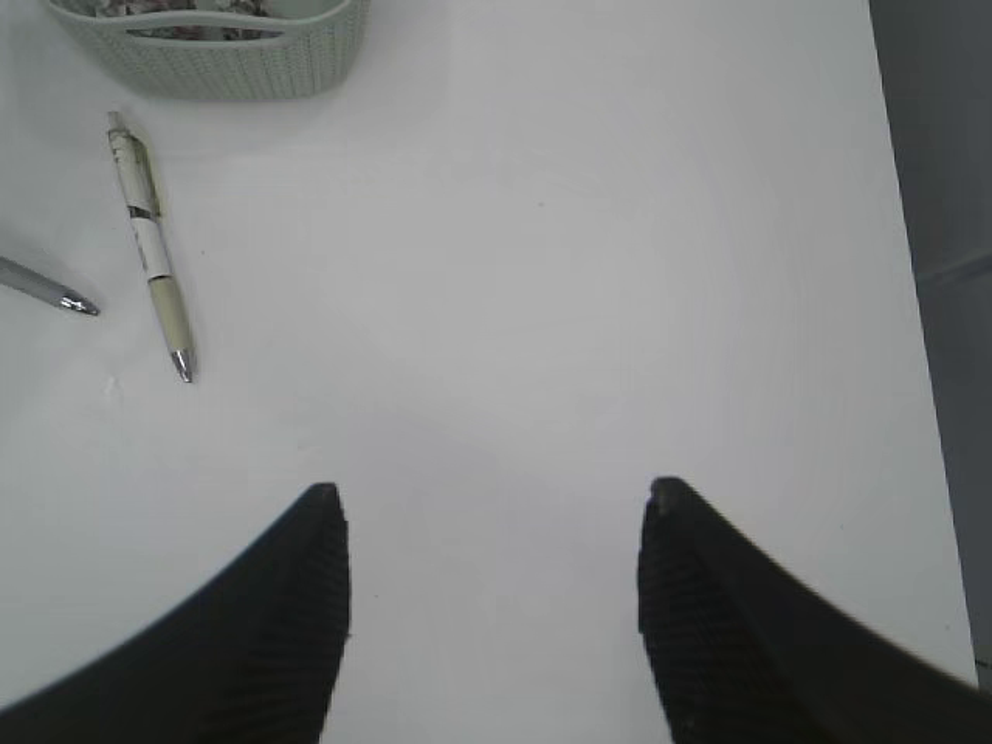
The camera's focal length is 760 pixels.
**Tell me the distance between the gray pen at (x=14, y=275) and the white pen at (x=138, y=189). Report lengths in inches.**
About 2.8 in

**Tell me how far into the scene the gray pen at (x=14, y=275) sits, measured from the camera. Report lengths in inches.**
About 14.9 in

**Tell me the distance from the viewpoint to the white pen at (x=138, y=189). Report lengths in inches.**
About 15.6 in

